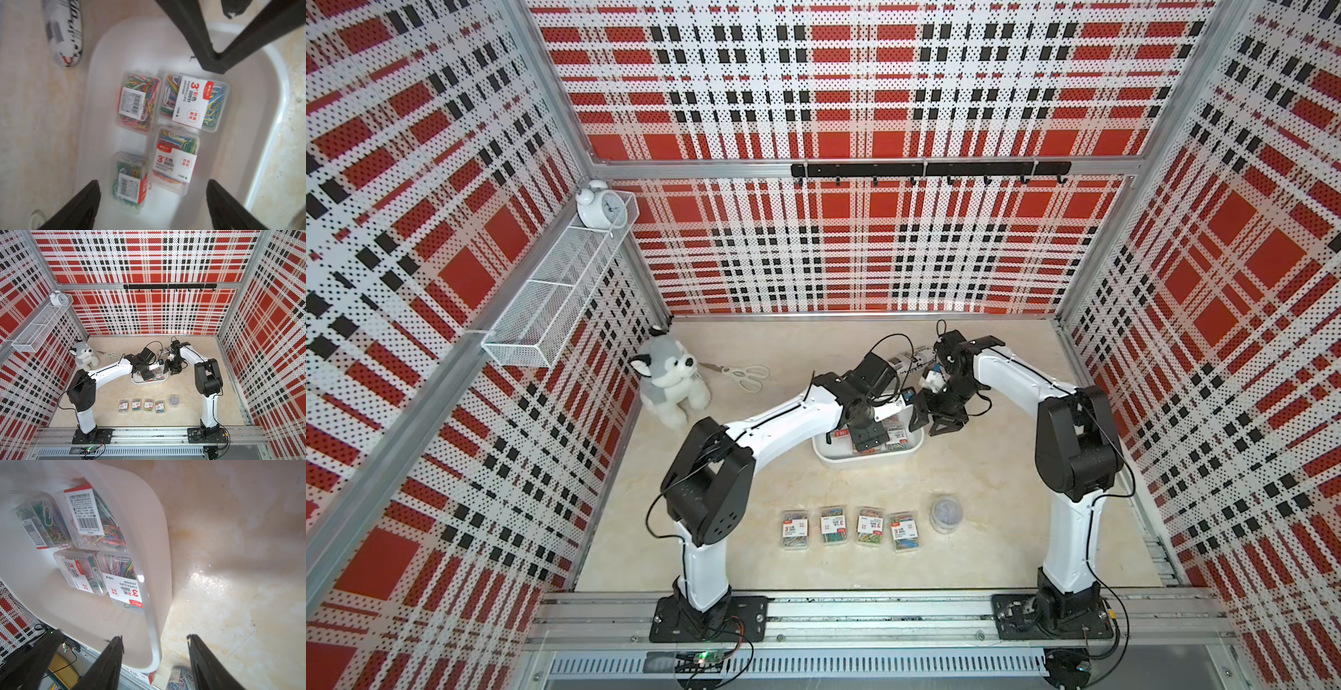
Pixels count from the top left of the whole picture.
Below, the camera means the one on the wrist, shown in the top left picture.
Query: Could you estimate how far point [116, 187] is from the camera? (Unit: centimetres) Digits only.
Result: 17.5
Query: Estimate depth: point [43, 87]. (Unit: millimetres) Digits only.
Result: 239
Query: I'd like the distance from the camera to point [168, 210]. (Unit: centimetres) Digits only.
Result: 18.7
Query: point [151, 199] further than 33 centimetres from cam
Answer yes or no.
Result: no
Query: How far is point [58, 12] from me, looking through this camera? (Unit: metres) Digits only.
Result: 0.164
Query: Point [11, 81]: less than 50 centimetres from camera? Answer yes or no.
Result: yes
